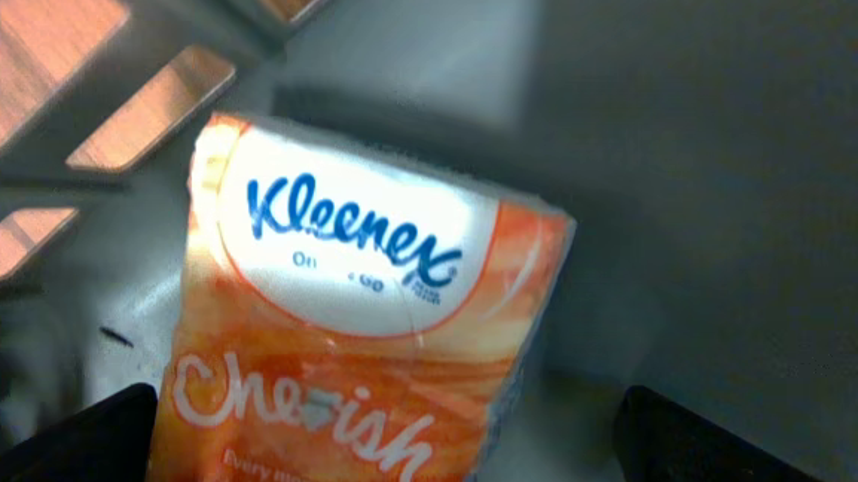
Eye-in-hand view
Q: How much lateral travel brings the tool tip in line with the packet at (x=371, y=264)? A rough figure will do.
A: Left by 1 millimeter.
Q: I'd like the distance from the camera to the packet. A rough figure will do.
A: 67 millimeters.
